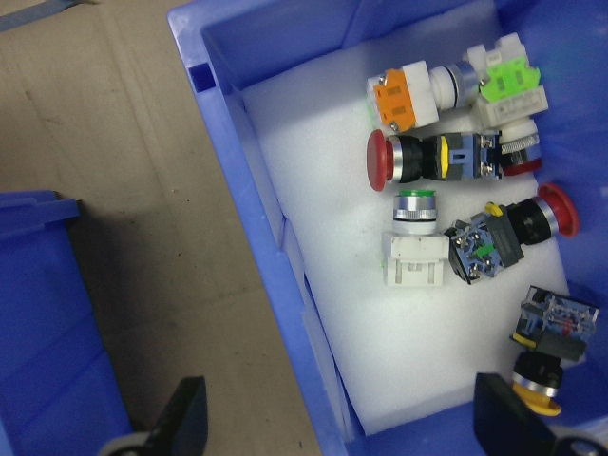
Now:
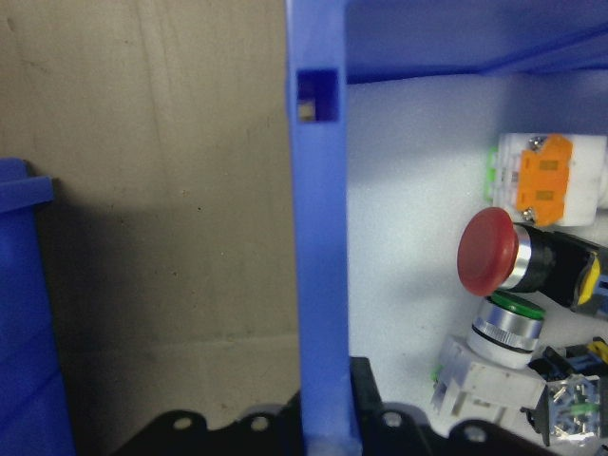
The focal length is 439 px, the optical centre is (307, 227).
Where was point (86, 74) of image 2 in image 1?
[88, 119]
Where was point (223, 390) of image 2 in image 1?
[234, 340]
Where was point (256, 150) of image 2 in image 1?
hidden
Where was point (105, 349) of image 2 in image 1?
[137, 325]
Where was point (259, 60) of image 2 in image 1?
hidden
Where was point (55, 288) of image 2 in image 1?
[91, 284]
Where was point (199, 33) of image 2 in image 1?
[164, 74]
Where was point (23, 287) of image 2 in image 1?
[68, 282]
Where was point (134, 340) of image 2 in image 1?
[158, 313]
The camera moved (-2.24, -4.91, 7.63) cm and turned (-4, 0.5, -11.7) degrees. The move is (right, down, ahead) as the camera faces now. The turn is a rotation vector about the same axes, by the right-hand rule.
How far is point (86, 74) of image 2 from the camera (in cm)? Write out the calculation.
In image 1: (88, 119)
Lens distortion: small
With the camera's turn undone = (88, 119) rotated by (4, -0.5, 11.7) degrees = (108, 41)
Parallax in y = 41 - 74 = -33 px
Pixels from centre = 41 - 227 = -186 px
Depth = (focal length × move down - pixels from centre × move ahead) / parallax = (439 × (-4.91) - (-186) × 7.63) / (-33) = (-2155.49 - (-1419.18)) / (-33) = -736.31 / (-33) = 22.3 cm
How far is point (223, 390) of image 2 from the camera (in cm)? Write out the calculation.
In image 1: (234, 340)
Lens distortion: small
With the camera's turn undone = (234, 340) rotated by (4, -0.5, 11.7) degrees = (213, 291)
Parallax in y = 291 - 390 = -99 px
Pixels from centre = 291 - 227 = 64 px
Depth = (focal length × move down - pixels from centre × move ahead) / parallax = (439 × (-4.91) - 64 × 7.63) / (-99) = (-2155.49 - 488.32) / (-99) = -2643.81 / (-99) = 26.7 cm
